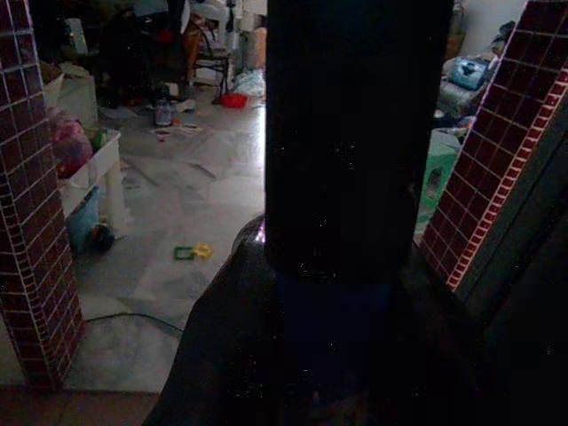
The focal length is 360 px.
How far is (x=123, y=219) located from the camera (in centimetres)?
128.8

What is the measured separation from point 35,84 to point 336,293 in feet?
2.472

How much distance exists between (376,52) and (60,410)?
1.015m

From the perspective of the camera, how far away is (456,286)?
0.790 meters

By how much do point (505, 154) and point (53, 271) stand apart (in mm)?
926

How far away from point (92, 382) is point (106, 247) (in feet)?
1.621

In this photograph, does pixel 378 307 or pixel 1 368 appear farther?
pixel 1 368

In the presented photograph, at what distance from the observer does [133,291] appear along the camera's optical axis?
3.614 ft

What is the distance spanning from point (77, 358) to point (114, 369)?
0.100 meters

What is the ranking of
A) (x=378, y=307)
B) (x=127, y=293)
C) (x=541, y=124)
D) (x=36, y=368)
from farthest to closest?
(x=127, y=293) > (x=36, y=368) > (x=541, y=124) > (x=378, y=307)

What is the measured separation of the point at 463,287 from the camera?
794 millimetres

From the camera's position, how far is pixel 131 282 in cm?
112.7

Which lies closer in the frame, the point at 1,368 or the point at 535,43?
the point at 535,43

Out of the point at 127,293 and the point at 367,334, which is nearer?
the point at 367,334

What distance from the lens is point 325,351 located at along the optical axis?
0.067 m

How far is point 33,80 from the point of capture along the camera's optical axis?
2.023 feet

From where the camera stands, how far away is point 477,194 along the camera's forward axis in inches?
28.99

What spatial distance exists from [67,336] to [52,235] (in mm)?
274

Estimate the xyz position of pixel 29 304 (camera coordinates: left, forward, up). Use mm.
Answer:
(492, 687, -185)

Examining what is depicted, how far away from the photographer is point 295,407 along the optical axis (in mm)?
71

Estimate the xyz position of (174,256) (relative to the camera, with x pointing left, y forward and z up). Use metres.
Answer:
(0.392, 1.262, -0.170)

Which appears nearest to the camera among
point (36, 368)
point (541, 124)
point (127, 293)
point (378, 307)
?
point (378, 307)

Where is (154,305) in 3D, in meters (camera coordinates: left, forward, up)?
(0.392, 1.070, -0.290)
